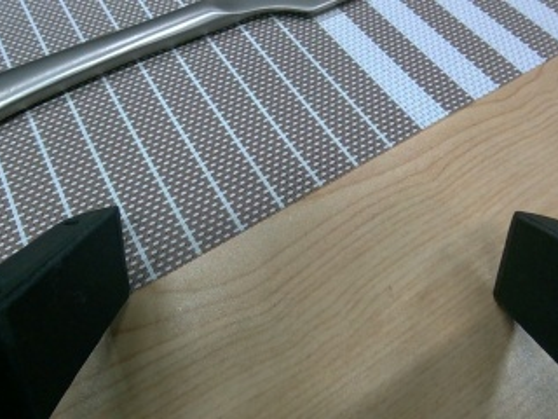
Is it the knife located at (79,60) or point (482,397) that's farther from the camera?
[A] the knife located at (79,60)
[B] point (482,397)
A
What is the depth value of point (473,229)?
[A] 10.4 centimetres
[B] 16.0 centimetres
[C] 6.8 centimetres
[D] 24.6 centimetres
A
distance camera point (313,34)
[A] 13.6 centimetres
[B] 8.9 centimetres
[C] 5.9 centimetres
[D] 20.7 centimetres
A
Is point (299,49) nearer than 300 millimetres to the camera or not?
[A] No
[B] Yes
B
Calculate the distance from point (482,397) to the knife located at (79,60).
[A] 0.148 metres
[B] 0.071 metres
A
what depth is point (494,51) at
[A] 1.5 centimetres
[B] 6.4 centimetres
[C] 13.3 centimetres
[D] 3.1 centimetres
C
